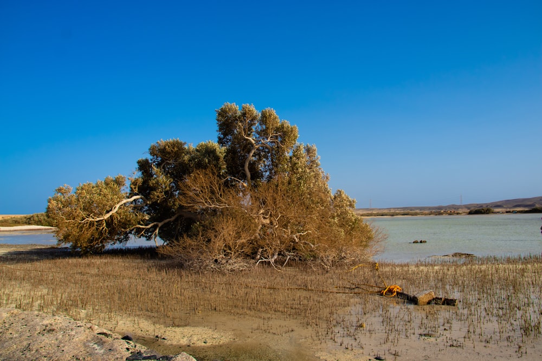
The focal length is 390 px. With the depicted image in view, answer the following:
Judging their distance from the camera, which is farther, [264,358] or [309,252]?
[309,252]

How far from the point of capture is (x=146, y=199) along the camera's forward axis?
22094mm

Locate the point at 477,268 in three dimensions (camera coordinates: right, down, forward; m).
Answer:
(8.28, 3.54, 15.59)

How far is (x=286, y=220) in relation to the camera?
16297 mm

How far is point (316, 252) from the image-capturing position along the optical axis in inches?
645

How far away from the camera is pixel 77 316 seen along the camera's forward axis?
28.6 feet

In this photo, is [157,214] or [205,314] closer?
[205,314]

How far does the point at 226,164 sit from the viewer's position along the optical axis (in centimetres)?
2130

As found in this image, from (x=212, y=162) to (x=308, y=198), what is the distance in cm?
586

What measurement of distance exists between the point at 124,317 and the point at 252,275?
598 cm

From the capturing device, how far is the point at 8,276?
14203mm

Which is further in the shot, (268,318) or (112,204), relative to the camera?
(112,204)

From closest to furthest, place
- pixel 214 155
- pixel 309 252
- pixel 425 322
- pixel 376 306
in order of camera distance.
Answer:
pixel 425 322 < pixel 376 306 < pixel 309 252 < pixel 214 155

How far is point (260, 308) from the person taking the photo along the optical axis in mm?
9633

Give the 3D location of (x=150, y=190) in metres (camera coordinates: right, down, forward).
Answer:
(-6.97, 0.60, 22.62)

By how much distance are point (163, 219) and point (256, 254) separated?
331 inches

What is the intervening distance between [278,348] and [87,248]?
647 inches

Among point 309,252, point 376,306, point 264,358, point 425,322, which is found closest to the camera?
point 264,358

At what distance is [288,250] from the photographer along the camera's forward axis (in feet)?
57.0

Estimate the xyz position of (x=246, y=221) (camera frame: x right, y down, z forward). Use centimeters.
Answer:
(-101, 169, 1596)

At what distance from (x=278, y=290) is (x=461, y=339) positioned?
5497mm

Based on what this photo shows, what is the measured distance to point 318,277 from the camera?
13.8 m

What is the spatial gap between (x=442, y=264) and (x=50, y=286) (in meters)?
15.3
